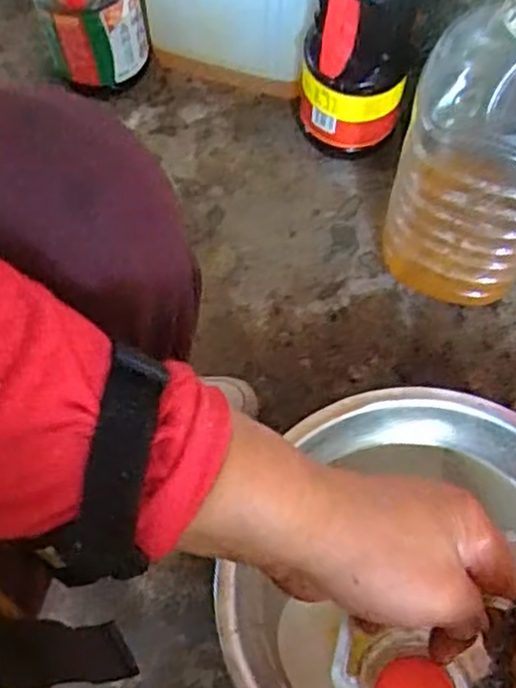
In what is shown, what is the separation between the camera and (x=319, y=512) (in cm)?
27.2

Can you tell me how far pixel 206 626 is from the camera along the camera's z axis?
2.089ft

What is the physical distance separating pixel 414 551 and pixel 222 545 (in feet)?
0.239

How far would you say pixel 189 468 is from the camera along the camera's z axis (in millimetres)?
254

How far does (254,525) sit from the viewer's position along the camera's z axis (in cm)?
26.4

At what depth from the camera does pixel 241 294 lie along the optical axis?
0.812m

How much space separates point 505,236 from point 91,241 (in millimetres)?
470

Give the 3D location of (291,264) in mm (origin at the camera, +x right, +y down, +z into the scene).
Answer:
(38, -86, 831)

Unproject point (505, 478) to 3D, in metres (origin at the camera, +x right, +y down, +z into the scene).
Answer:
(0.230, 0.125, 0.667)

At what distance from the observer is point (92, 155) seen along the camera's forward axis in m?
0.304

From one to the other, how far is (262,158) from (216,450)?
0.700 meters

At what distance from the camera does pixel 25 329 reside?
0.249 metres

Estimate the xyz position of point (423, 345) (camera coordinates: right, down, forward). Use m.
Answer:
(0.173, 0.003, 0.771)

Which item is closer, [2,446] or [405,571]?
[2,446]

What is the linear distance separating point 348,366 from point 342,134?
0.902ft

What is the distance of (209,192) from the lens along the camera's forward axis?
884mm

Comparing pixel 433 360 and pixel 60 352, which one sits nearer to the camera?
pixel 60 352

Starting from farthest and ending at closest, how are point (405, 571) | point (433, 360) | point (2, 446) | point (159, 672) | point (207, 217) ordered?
1. point (207, 217)
2. point (433, 360)
3. point (159, 672)
4. point (405, 571)
5. point (2, 446)

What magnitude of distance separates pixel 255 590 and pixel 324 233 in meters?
0.422

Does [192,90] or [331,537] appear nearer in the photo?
[331,537]

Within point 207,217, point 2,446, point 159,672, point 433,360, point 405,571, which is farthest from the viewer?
point 207,217

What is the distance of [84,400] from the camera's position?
250mm

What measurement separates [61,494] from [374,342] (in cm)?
55.7
